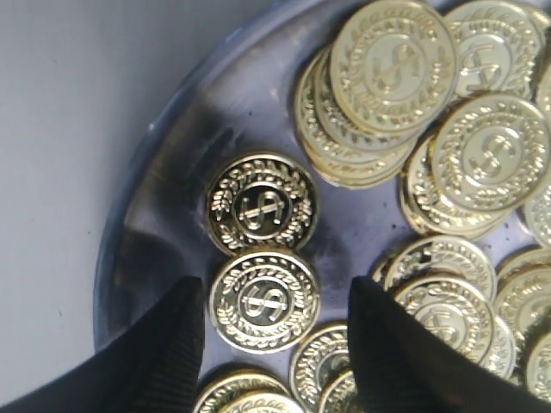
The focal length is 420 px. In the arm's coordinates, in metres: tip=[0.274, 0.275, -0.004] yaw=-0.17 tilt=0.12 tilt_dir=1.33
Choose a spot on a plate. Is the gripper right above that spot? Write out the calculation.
Plate: pixel (173, 198)
Spot straight below the gripper: (278, 295)
Offset right in the picture ≈ -0.030 m
Offset up in the picture ≈ 0.029 m
Picture right, in the arm's axes = (cos(yaw), sin(yaw)) = (cos(-0.17), sin(-0.17)) = (0.986, -0.169)
Picture up, in the arm's axes = (-sin(yaw), cos(yaw)) = (0.169, 0.986)
Move = offset right × picture right + offset up × picture up = -0.030 × (0.986, -0.169) + 0.029 × (0.169, 0.986) = (-0.025, 0.034) m
Target = tip + move = (0.274, 0.275) + (-0.025, 0.034) = (0.249, 0.309) m
Length of the move = √((-0.025)² + 0.034²) = 0.042 m
Lined up (within 0.02 m)? 0.042 ≥ 0.02, so no
